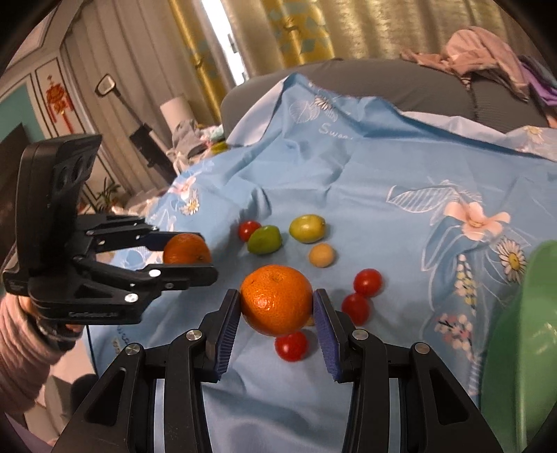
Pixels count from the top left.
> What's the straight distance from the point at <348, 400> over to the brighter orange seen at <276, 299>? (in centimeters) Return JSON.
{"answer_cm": 11.3}
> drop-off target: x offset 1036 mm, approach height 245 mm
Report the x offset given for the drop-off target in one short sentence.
The x offset for the drop-off target is 1036 mm.
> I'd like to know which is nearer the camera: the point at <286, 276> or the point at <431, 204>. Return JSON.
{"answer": "point at <286, 276>"}
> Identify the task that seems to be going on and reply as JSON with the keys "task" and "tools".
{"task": "picking up pieces of produce from a cloth-covered surface", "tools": "two black grippers"}
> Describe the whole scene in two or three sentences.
Black gripper jaws hold a round orange fruit or vegetable above a surface covered with a light blue floral cloth, where small red, green and yellowish produce is scattered. On the left, a hand holds a second black gripper with another orange item at its jaws, and part of a green rounded object shows at the right edge. A dark sofa with clothing on it and patterned curtains are in the background.
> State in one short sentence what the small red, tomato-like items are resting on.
They are resting on a light blue cloth with a floral pattern.
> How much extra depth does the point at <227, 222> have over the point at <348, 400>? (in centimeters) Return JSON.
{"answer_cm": 16.4}
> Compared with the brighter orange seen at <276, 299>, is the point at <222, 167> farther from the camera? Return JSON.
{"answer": true}
